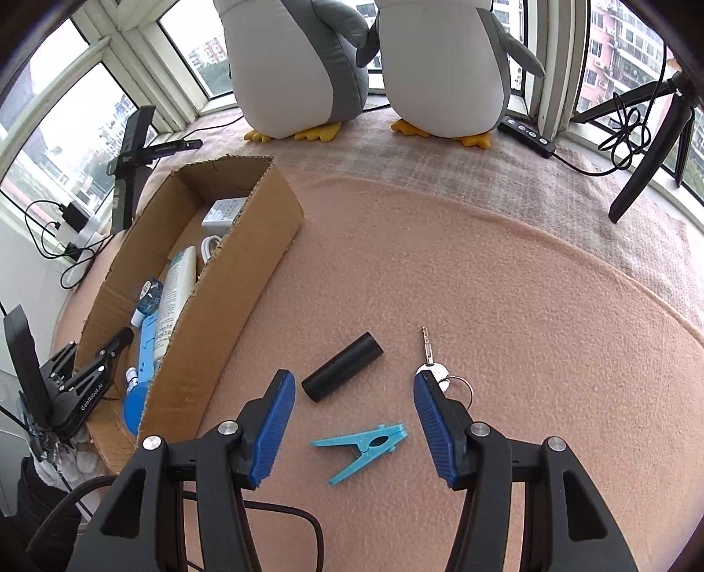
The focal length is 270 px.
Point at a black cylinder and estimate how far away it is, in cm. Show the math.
Pixel: (343, 366)
Edges: (307, 395), (376, 341)
Size in pixels = √((376 - 307)² + (395 - 341)²) = 88 px
Physical size ≈ 5.3 cm
Distance from the camera = focal length × physical size / size in pixels = 270 × 5.3 / 88 = 16.3 cm
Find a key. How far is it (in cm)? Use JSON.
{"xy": [429, 352], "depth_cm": 15.7}
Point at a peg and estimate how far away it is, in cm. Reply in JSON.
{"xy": [363, 445], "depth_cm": 13.7}
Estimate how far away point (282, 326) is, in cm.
19.0
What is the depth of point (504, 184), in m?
0.194
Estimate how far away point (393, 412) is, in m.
0.151
